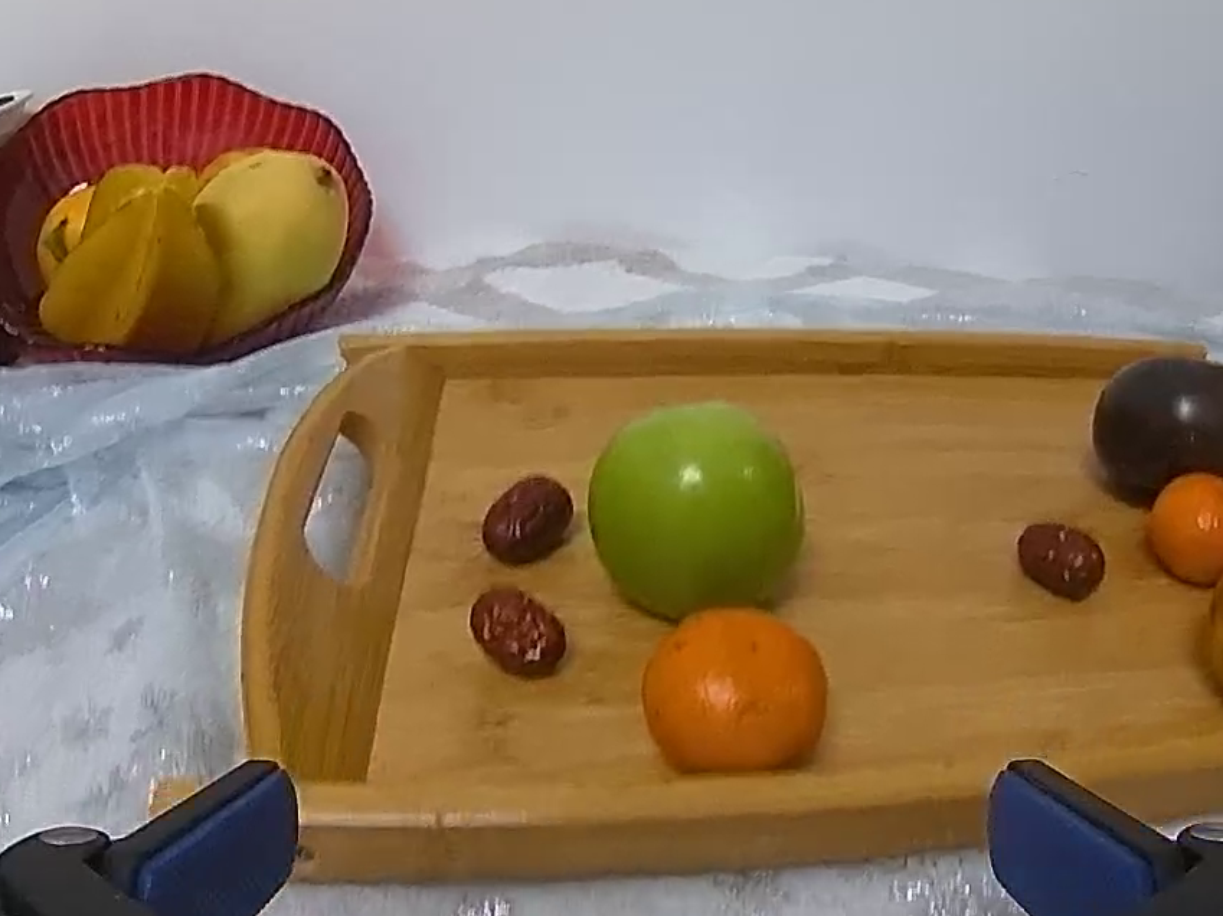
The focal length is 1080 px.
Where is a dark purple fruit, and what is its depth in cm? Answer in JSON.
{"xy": [1171, 415], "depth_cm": 32.6}
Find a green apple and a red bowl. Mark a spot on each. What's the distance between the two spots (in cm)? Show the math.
Green apple: pixel (692, 513), depth ≈ 27.6 cm
Red bowl: pixel (195, 115), depth ≈ 54.6 cm
Difference in the image plane ≈ 35.1 cm
Depth difference = 54.6 - 27.6 = 27.0 cm
Distance = √(difference in the image plane² + depth difference²) = √(35.1² + 27.0²) = 44.3 cm
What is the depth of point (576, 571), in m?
0.318
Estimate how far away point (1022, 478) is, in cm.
37.3
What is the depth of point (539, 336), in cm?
43.0
